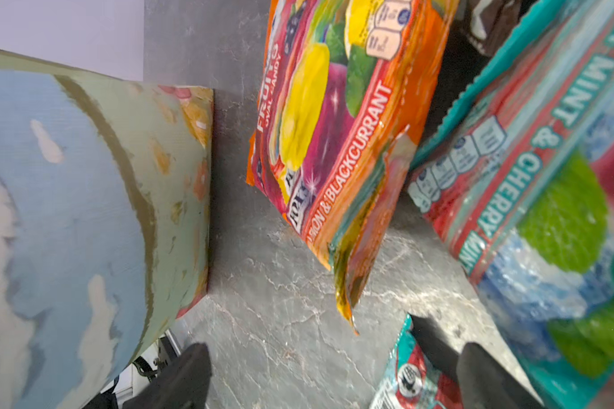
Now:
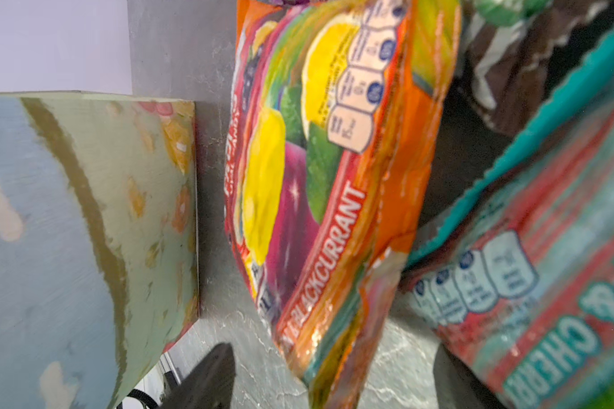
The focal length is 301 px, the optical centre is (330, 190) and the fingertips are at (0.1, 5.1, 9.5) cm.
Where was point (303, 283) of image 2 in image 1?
[338, 166]
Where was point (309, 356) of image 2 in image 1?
[339, 225]
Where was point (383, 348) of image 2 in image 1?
[387, 258]
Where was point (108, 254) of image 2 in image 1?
[139, 196]
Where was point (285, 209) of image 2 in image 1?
[326, 114]
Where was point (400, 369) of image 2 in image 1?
[400, 272]
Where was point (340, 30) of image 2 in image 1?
out of view
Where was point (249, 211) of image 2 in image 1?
[288, 129]
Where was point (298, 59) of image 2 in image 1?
[342, 3]
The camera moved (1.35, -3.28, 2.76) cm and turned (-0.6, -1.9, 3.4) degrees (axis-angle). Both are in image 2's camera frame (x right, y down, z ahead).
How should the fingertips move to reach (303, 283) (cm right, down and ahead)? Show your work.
Same point in image 1: (338, 166)
Lens distortion: small
Corrected for the turn = (338, 166) rotated by (0.6, 1.9, -3.4) degrees = (346, 162)
Disparity in y = 162 - 283 = -121 px
Pixels from centre = 162 - 190 = -28 px
Depth = (focal length * move down - pixels from centre * move ahead) / disparity = (301 * (-3.28) - (-28) * 2.76) / (-121) = (-987.28 - (-77.28)) / (-121) = -910 / (-121) = 7.5 cm
Right of the camera = (x - centre x) * depth / focal length = (303 - 330) * 7.5 / 301 = -0.7 cm
Down from the camera = (y - centre y) * depth / focal length = (283 - 190) * 7.5 / 301 = 2.3 cm
Offset = (right, down, depth) - fingertips = (-0.7, 2.3, 7.5) - (0.1, 5.1, 9.5) = (-0.8, -2.8, -2.0) cm
Is that point where the fingertips would close? no
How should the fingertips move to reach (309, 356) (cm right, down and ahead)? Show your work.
Same point in image 1: (339, 225)
Lens distortion: small
Corrected for the turn = (339, 225) rotated by (0.6, 1.9, -3.4) degrees = (351, 221)
Disparity in y = 221 - 356 = -135 px
Pixels from centre = 221 - 190 = 31 px
Depth = (focal length * move down - pixels from centre * move ahead) / disparity = (301 * (-3.28) - 31 * 2.76) / (-135) = (-987.28 - 85.56) / (-135) = -1072.84 / (-135) = 7.9 cm
Right of the camera ~ -0.6 cm
Down from the camera ~ 4.1 cm
Offset = (right, down, depth) - fingertips = (-0.6, 4.1, 7.9) - (0.1, 5.1, 9.5) = (-0.7, -1.0, -1.6) cm
Is that point where the fingertips would close? maybe
